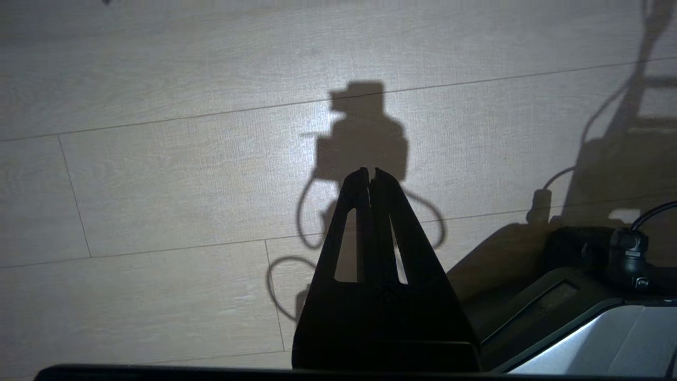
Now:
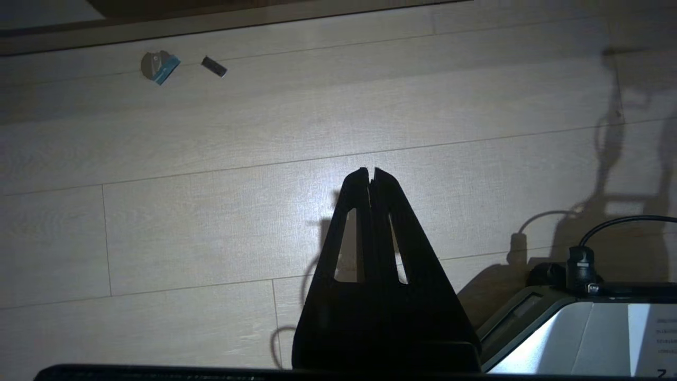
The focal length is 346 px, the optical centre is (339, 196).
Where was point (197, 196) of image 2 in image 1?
[172, 148]
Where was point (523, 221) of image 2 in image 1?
[551, 176]
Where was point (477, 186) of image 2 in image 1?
[502, 134]
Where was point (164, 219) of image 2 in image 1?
[137, 174]
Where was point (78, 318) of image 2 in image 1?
[60, 280]
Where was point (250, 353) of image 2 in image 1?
[246, 313]
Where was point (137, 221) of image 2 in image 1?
[107, 177]
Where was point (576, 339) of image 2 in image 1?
[614, 342]
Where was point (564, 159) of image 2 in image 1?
[611, 101]
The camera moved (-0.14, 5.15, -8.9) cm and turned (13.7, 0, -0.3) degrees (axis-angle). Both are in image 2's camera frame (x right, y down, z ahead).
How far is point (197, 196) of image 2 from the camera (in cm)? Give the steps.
Same point in image 1: (172, 148)
Lens distortion: small
Corrected for the turn = (172, 148) rotated by (-13.7, 0, 0.3) degrees = (173, 230)
Disparity in y = 230 - 196 = 34 px
Pixels from centre = 230 - 196 = 34 px
Depth = (focal length × move down - pixels from centre × move ahead) / disparity = (346 × 5.15 - 34 × (-8.9)) / 34 = (1781.9 - (-302.6)) / 34 = 2084.5 / 34 = 61.3 cm
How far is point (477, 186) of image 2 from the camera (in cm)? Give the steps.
Same point in image 1: (502, 134)
Lens distortion: small
Corrected for the turn = (502, 134) rotated by (-13.7, 0, 0.3) degrees = (500, 218)
Disparity in y = 218 - 186 = 32 px
Pixels from centre = 218 - 196 = 22 px
Depth = (focal length × move down - pixels from centre × move ahead) / disparity = (346 × 5.15 - 22 × (-8.9)) / 32 = (1781.9 - (-195.8)) / 32 = 1977.7 / 32 = 61.8 cm
